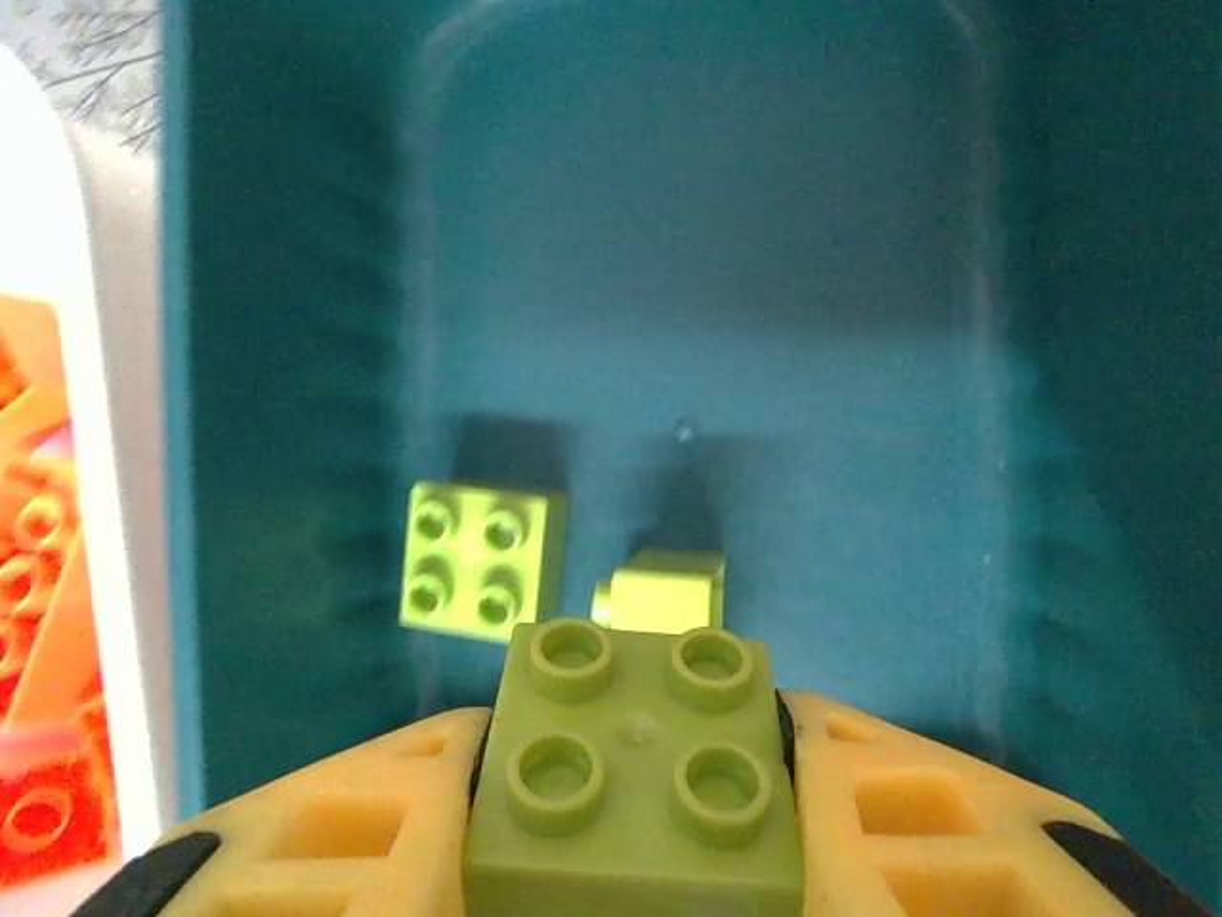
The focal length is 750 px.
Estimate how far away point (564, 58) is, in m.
0.176
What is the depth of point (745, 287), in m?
0.168
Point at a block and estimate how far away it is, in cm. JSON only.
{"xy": [669, 591], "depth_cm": 14.2}
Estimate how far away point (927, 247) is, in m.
0.159
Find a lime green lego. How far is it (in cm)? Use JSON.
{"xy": [634, 793], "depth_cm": 6.5}
